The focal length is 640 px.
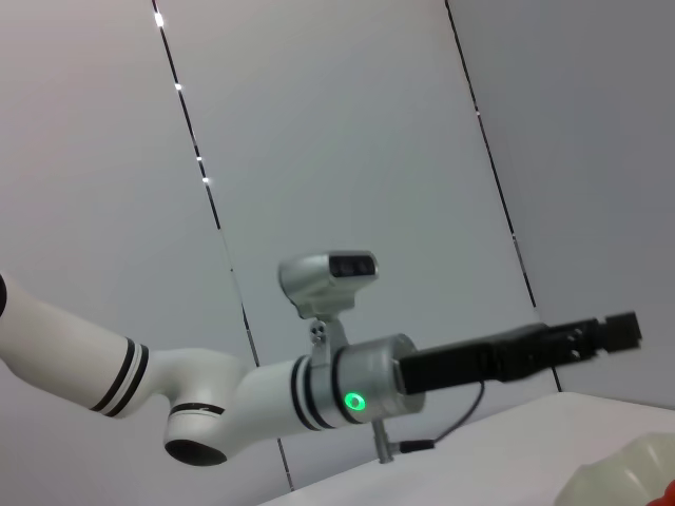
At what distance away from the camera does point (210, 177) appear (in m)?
0.85

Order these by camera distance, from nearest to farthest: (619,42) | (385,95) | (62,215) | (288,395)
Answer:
(288,395)
(619,42)
(62,215)
(385,95)

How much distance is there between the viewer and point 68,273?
0.79 m

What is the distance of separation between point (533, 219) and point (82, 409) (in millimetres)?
636

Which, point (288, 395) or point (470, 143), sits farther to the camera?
point (470, 143)

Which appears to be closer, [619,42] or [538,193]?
[619,42]

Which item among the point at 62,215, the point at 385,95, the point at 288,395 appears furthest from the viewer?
the point at 385,95

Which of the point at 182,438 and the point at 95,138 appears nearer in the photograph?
the point at 182,438

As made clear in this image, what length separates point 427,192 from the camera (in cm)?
91.8

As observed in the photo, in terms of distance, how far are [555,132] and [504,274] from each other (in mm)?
228

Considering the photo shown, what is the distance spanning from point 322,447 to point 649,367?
422 millimetres

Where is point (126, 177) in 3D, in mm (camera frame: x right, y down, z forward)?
(-280, -99, 822)

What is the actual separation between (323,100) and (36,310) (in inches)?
20.60

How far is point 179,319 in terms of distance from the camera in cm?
82.5

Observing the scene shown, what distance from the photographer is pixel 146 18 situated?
84.3 centimetres

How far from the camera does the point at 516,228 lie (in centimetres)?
93.3

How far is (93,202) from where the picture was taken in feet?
2.65

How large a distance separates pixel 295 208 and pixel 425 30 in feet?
1.07

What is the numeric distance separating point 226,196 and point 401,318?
295 mm

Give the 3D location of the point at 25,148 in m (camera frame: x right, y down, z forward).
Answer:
(-0.393, -0.131, 0.795)

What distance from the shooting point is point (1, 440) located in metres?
0.75

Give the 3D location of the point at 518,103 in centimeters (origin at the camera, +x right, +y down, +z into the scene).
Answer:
(23.0, -20.0, 85.3)

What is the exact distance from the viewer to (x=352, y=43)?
2.975 ft
